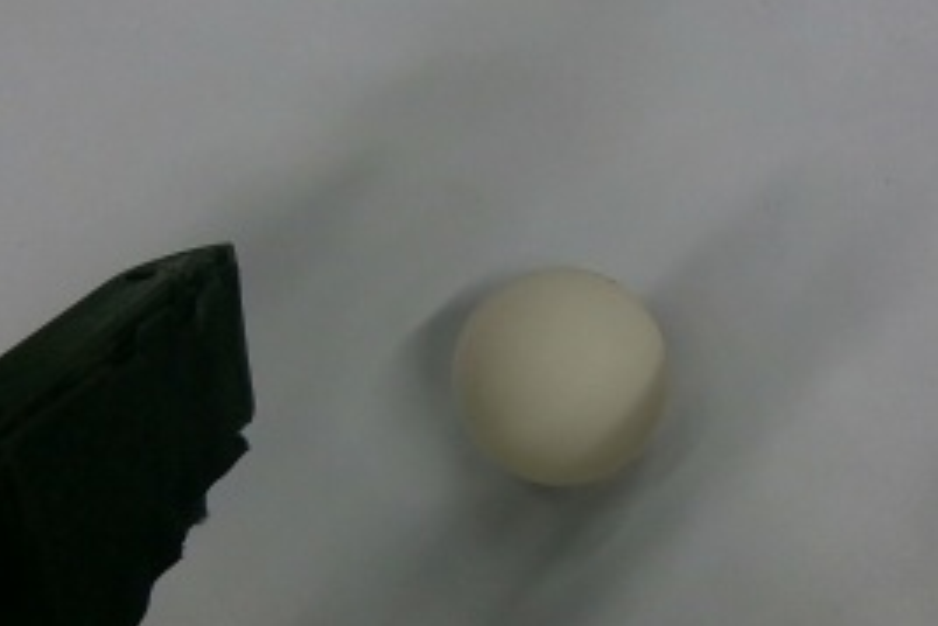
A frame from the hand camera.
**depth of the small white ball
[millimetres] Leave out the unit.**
127

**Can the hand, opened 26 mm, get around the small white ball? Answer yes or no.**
No.

